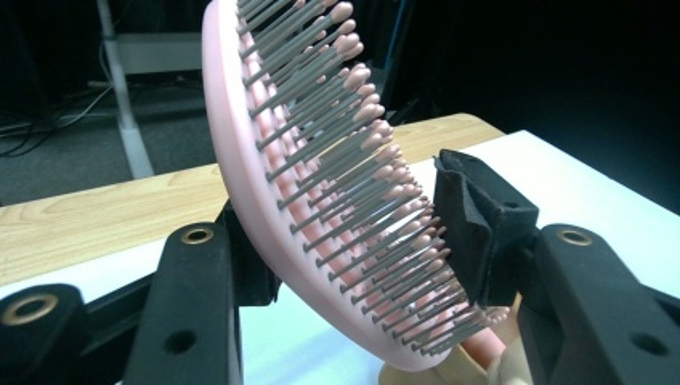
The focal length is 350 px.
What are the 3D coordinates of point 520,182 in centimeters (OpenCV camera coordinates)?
(20.9, -1.3, 40.2)

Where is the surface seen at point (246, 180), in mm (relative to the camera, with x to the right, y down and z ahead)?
(-19, -2, 70)

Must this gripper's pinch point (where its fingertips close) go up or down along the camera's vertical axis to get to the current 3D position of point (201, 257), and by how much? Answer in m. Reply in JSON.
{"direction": "down", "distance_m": 0.017}

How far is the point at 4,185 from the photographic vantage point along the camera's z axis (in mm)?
1112

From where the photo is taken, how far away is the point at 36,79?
46.58 inches

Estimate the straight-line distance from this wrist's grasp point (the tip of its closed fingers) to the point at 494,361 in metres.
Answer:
0.085

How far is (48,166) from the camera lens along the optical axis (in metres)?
1.215

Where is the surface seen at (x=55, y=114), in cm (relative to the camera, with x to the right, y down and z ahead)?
(-119.1, -32.7, 144.3)

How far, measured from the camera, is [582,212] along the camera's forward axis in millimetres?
376

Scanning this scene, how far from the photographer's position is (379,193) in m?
0.083

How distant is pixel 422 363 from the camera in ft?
0.315

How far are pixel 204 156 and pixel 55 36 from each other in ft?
2.087

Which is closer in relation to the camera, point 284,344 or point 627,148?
point 284,344

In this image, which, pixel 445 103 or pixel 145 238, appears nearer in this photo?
pixel 145 238

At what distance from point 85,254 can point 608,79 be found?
1051mm

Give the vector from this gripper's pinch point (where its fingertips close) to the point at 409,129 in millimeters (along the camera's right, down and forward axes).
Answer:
(94, -86, 388)

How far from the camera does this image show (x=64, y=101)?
1520 mm

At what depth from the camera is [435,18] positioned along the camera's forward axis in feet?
4.079

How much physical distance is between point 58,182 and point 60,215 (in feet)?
3.789

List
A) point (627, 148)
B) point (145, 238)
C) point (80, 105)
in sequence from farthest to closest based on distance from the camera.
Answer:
point (80, 105), point (627, 148), point (145, 238)

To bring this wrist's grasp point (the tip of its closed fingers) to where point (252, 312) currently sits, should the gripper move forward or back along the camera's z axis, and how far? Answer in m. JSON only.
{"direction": "forward", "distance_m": 0.112}

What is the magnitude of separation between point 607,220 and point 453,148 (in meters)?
0.189

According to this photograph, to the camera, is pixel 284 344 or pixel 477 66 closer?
pixel 284 344

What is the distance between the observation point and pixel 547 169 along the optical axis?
438 mm

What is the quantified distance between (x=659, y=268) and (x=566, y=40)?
0.785 m

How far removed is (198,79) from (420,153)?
5.575ft

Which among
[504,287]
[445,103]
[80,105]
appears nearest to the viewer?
[504,287]
